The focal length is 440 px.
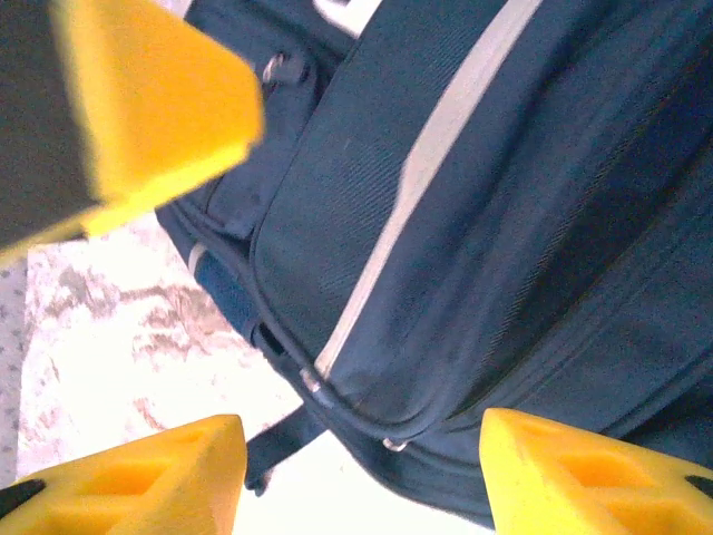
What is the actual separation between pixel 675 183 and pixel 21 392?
0.78 m

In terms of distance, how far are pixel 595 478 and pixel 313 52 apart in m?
0.23

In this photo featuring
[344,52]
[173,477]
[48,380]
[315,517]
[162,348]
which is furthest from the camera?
[48,380]

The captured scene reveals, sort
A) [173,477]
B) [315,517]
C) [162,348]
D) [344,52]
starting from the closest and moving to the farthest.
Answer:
[173,477], [344,52], [315,517], [162,348]

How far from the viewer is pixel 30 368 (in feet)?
1.96

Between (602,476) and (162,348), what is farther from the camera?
(162,348)

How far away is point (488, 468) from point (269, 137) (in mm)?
210

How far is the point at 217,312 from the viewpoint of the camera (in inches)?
14.61

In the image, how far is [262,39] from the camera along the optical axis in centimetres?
26.2

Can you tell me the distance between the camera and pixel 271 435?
31.9 centimetres

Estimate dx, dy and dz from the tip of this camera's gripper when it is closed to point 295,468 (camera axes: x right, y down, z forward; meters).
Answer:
(-0.045, 0.106, 0.210)

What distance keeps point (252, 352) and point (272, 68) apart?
0.21m

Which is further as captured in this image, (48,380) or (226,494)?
(48,380)

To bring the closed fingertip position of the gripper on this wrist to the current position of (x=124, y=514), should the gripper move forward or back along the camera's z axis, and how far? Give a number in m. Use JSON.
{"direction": "back", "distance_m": 0.036}

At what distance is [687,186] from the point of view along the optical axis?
5.30 inches

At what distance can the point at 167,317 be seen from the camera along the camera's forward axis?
415 millimetres

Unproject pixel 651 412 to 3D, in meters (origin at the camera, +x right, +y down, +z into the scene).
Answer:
(0.100, 0.050, 0.147)

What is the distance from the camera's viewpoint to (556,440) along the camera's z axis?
75mm

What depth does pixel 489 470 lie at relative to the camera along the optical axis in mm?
89

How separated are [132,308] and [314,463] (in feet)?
0.91

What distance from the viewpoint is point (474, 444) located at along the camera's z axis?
173mm

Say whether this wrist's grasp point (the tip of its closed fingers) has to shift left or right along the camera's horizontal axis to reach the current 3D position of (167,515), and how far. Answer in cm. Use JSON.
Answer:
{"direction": "left", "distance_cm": 2.7}

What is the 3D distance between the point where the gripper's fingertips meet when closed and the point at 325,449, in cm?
21.6

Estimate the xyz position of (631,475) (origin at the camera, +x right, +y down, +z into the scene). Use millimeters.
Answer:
(42, 32, 67)

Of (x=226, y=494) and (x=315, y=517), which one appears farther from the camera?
(x=315, y=517)

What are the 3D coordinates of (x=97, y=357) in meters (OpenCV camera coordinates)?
(-0.296, 0.102, 0.488)

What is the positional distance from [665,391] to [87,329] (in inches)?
22.04
